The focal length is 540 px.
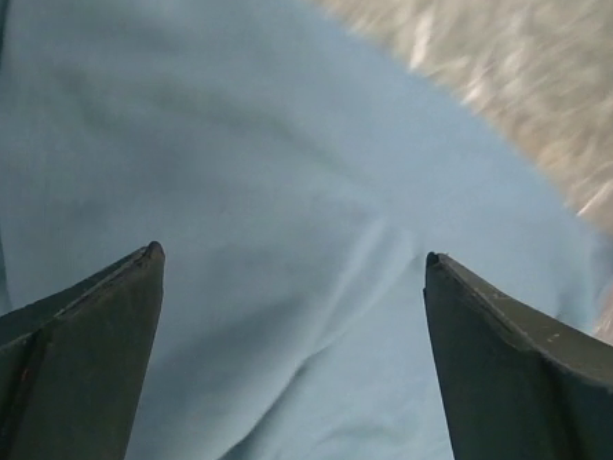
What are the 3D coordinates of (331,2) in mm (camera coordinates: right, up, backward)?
(11, 105, -242)

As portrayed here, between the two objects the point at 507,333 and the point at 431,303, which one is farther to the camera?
the point at 431,303

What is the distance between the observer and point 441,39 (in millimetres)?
298

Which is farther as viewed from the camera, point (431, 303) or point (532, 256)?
point (532, 256)

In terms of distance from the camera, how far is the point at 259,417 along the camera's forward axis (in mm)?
290

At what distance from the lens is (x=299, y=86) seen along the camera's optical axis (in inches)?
9.64

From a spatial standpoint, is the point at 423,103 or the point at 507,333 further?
the point at 423,103

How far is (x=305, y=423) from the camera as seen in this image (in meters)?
0.317

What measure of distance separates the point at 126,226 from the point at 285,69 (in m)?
0.096

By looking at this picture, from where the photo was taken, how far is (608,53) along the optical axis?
0.437m

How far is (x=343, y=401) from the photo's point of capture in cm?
33.4

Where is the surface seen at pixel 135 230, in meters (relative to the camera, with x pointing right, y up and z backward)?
(-0.068, 0.000, -0.215)

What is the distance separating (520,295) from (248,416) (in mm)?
274

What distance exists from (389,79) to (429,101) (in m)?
0.038

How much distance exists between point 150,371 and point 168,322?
0.077ft

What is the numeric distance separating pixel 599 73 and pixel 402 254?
0.846ft

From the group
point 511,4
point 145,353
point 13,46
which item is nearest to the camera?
point 145,353

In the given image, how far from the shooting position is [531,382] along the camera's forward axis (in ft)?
0.252

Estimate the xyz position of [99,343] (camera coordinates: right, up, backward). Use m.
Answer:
(-0.041, -0.022, -0.108)

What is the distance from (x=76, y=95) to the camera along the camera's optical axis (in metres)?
0.185

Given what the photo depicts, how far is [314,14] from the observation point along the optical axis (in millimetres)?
238

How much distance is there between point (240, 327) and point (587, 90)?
350mm

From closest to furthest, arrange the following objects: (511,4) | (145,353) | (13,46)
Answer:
(145,353) → (13,46) → (511,4)
